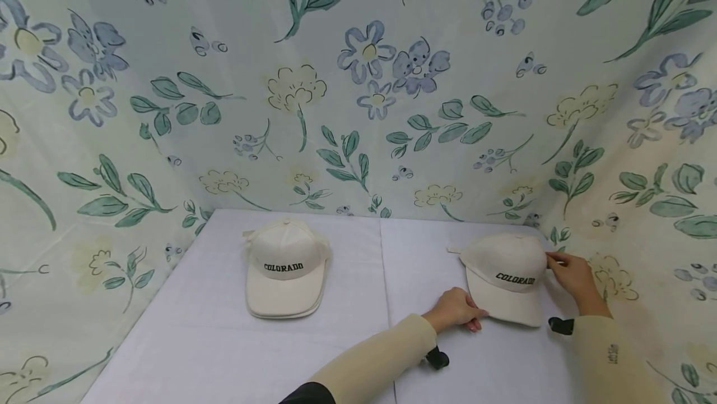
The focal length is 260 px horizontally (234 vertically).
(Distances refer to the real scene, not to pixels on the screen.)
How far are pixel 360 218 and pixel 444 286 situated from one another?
31.4 centimetres

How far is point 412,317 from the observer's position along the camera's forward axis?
18.78 inches

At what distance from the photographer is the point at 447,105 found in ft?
1.840

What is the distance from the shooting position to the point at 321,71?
0.509 meters

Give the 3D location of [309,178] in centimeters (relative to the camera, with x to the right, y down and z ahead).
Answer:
(-11.8, -6.8, 70.2)

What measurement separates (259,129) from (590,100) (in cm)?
70.3

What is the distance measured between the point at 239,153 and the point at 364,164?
311mm

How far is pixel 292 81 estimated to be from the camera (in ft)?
1.685

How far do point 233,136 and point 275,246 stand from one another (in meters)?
0.299

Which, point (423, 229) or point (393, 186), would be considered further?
point (423, 229)

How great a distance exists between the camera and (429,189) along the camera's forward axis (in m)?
0.727

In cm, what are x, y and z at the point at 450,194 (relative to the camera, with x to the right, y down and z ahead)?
(27.2, -2.1, 73.8)

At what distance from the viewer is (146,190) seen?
1.802ft

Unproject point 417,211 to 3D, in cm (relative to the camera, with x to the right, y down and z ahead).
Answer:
(19.2, 3.3, 79.3)

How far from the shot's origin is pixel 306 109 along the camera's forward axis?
56.1 centimetres

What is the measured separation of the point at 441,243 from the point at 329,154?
41.9cm

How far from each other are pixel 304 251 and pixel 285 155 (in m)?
0.270

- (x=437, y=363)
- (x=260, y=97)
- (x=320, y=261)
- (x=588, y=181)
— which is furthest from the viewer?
(x=588, y=181)

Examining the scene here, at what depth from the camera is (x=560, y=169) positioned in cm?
68.6

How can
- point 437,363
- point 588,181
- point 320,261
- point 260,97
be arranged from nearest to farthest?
point 437,363
point 260,97
point 320,261
point 588,181

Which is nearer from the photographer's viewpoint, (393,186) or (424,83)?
(424,83)

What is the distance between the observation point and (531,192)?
73.0cm

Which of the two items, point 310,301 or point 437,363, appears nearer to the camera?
point 437,363
